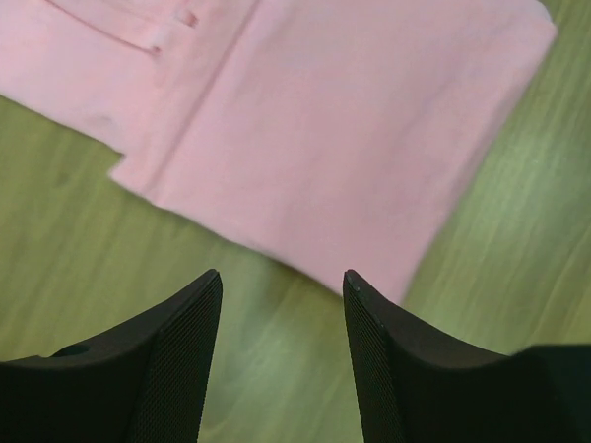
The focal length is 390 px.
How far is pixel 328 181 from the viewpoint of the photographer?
251 millimetres

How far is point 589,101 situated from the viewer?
24.2 cm

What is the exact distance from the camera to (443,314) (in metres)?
0.24

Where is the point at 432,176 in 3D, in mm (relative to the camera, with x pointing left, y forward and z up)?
(-87, 244, 28)

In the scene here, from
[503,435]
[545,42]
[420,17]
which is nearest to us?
[503,435]

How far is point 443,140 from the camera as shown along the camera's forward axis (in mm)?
244

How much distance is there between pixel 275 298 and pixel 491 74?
0.643 ft

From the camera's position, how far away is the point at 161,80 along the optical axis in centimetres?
26.3

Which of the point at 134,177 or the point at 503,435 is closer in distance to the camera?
the point at 503,435

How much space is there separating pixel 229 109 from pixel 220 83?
19 mm

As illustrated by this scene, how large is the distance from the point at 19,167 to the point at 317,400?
0.852 feet

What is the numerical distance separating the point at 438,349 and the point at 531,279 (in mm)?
203

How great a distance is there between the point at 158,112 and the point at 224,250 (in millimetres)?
104

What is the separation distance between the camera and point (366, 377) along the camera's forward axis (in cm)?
10.4

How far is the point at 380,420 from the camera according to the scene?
8.6cm

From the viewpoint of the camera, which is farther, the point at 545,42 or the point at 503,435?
the point at 545,42

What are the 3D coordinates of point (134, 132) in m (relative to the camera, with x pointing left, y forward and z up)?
(0.110, 0.264, 0.061)

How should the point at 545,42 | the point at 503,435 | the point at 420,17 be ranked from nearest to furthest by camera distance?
1. the point at 503,435
2. the point at 545,42
3. the point at 420,17

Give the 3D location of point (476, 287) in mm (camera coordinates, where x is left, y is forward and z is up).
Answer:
(-113, 239, -42)

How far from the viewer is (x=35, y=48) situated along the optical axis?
266mm

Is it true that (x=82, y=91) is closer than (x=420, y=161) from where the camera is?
No

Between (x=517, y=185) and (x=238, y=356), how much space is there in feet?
0.69

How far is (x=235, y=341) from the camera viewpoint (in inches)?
9.77
